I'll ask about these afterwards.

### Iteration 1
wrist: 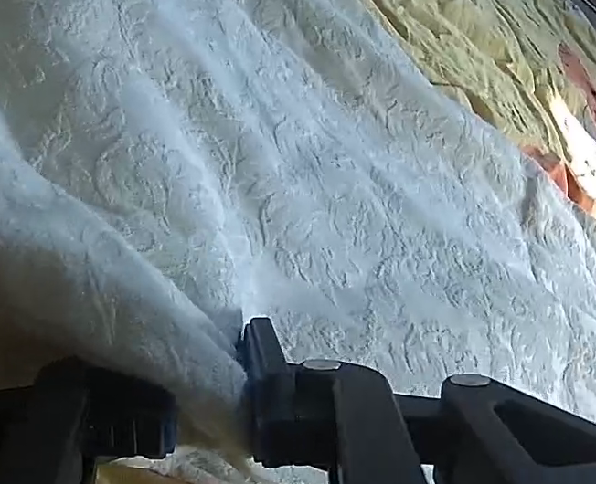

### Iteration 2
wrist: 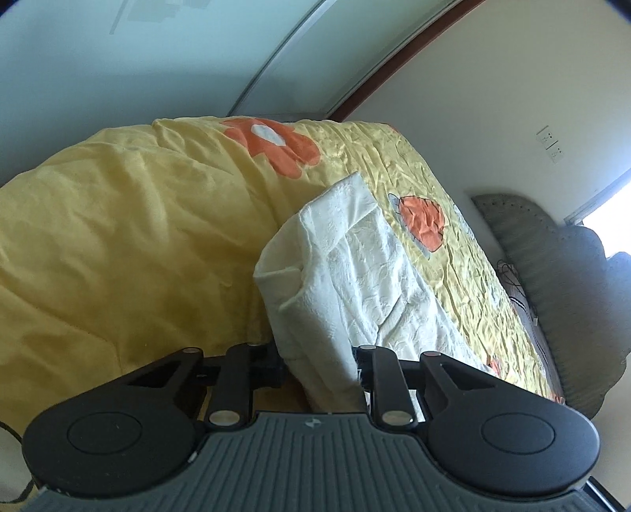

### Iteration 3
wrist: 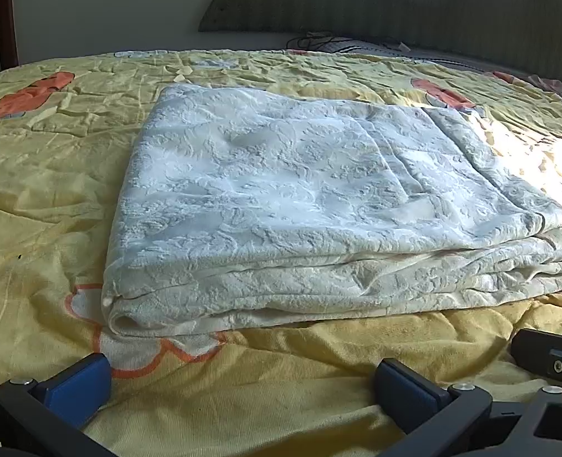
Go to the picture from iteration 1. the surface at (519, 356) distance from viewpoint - 10 inches
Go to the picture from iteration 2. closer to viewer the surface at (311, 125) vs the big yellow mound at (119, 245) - the big yellow mound at (119, 245)
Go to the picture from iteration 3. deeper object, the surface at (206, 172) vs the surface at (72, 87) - the surface at (72, 87)
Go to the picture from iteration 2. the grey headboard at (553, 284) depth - 47 inches
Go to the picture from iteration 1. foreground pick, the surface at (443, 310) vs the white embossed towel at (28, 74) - the white embossed towel at (28, 74)
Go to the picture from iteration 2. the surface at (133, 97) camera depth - 17 inches
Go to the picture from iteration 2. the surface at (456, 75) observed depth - 44 inches
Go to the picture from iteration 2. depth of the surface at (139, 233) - 5 inches
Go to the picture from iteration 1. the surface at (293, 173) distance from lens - 8 inches
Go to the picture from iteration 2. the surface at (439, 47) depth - 43 inches
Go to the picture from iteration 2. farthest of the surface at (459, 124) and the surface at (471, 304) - the surface at (459, 124)
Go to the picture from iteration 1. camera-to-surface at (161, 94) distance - 7 inches
